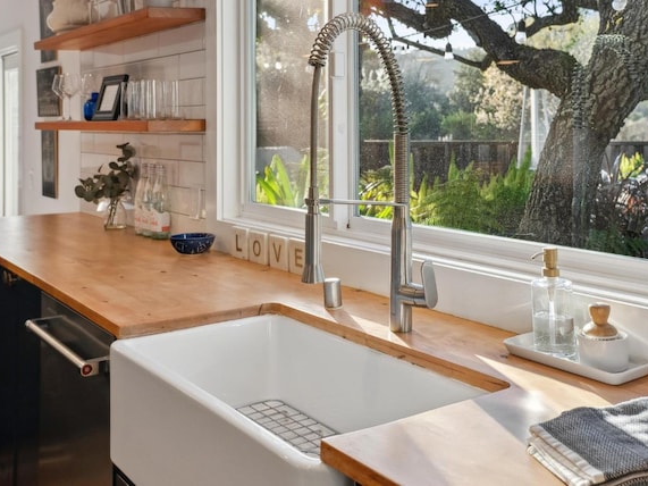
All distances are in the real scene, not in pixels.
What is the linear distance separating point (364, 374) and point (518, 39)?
2.66 ft

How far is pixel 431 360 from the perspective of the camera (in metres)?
1.45

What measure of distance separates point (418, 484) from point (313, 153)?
31.6 inches

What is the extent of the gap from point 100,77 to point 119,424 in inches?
100

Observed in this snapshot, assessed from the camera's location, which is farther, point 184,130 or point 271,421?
point 184,130

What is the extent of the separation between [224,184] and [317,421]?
1.21 meters

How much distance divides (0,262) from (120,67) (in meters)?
1.31

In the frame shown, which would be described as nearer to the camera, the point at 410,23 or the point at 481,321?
the point at 481,321

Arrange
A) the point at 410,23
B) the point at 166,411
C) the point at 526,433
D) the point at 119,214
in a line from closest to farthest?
the point at 526,433 → the point at 166,411 → the point at 410,23 → the point at 119,214

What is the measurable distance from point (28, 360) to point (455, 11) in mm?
1543

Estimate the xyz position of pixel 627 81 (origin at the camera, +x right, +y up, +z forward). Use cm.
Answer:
(58, 31, 147)

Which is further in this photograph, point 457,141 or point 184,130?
point 184,130

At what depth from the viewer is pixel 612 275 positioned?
1498 mm

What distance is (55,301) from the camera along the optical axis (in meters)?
2.06

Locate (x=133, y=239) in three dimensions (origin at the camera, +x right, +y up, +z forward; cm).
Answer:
(-74, 2, 300)

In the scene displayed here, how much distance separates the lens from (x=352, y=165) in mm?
2218

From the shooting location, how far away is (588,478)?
872 mm

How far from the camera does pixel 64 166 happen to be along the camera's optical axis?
435 cm

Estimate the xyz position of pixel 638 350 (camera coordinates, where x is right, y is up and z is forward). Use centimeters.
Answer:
(56, -19, 137)

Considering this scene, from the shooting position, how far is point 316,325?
5.77 ft

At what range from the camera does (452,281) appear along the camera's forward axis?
175 centimetres

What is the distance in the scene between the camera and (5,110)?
587cm

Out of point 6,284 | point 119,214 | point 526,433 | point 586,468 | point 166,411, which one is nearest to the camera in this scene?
point 586,468
